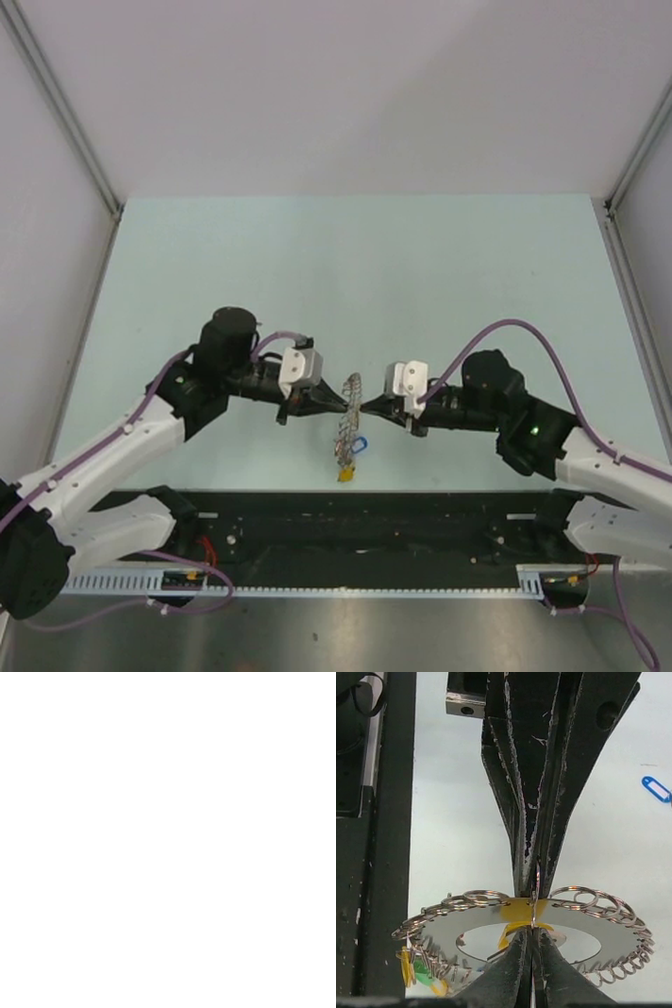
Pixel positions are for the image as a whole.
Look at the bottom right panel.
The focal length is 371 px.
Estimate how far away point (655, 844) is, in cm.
45.5
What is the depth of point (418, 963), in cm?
23.2
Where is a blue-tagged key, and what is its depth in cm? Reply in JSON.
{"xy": [661, 790], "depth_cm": 49.9}
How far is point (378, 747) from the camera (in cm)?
42.2
